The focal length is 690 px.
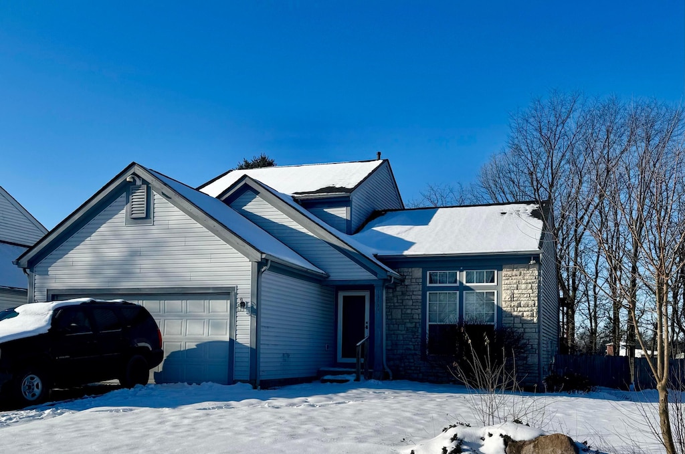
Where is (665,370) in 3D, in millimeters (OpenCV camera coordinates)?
(2912, 1295, 6242)

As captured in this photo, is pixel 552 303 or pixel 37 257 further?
pixel 552 303

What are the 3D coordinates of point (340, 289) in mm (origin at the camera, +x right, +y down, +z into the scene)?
(-63, 1702, 18766)

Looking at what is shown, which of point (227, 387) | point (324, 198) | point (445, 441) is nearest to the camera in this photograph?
point (445, 441)

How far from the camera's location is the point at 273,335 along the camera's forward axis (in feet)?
49.9

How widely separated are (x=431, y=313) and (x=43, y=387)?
963cm

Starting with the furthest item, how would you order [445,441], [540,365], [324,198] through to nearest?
[324,198]
[540,365]
[445,441]

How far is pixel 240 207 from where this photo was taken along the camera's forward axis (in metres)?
19.2

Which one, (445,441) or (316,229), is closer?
(445,441)

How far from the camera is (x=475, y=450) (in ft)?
23.5

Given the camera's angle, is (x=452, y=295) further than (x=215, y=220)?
Yes

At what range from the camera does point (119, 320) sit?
13.3m

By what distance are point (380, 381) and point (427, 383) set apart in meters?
1.32

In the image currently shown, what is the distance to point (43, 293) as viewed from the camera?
16.4m

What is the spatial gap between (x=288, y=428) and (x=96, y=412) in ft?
10.9

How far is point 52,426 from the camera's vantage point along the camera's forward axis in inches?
368

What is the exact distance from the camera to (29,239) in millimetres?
28766

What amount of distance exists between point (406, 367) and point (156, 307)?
6442mm

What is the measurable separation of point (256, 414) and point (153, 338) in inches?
177

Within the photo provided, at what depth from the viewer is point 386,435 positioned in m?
8.73

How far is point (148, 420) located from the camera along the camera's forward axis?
32.2 ft

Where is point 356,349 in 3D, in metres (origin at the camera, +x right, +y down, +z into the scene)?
(0.34, 2.91, 16.48)

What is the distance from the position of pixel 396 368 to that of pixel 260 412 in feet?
25.2
